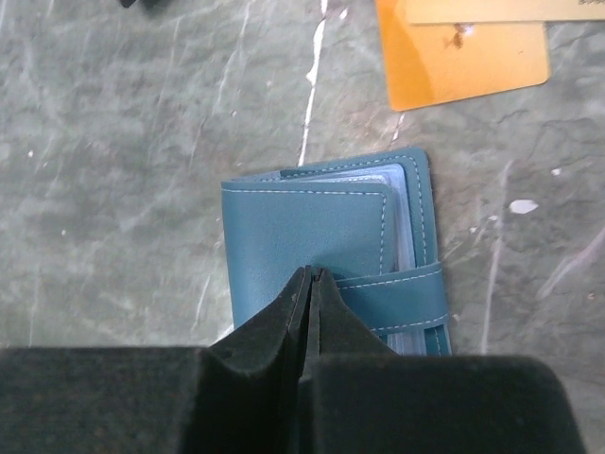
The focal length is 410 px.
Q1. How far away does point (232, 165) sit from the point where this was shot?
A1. 17.0 centimetres

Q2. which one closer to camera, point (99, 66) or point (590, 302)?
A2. point (590, 302)

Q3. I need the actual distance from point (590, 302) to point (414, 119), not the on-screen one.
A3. 8.6 centimetres

